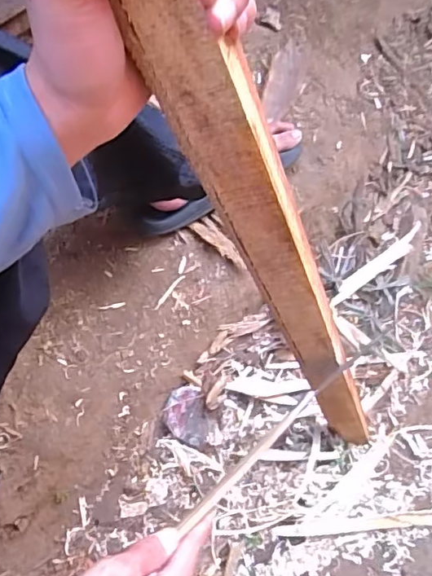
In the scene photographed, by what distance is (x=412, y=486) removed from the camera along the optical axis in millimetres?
695

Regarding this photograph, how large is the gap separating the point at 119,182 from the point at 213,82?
0.31 metres

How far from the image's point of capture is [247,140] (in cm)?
30.4

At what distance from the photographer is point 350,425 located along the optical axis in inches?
27.13

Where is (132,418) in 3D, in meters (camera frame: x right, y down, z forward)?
(-0.111, 0.174, 0.698)

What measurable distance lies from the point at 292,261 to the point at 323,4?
2.503 feet

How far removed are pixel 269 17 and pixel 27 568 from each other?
904 millimetres

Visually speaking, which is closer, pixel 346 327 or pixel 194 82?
pixel 194 82

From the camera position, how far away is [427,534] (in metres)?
0.65

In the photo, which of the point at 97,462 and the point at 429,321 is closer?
the point at 97,462

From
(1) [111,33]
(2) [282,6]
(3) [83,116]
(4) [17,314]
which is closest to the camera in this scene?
(1) [111,33]

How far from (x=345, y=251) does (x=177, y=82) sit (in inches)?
24.36

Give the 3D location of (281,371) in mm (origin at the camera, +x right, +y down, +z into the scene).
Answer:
(95, 123, 775)

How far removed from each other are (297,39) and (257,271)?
0.67 m

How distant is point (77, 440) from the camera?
66.3 cm

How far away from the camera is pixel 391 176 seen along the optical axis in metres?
0.90

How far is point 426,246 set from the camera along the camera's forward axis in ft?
2.89

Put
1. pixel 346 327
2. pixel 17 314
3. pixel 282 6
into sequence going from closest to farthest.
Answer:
pixel 17 314 < pixel 346 327 < pixel 282 6

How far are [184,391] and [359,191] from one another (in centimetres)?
41.8

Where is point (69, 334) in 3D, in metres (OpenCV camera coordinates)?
(-0.191, 0.062, 0.693)

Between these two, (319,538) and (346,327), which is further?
(346,327)

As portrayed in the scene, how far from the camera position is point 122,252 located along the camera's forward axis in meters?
0.74

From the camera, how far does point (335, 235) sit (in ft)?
2.75
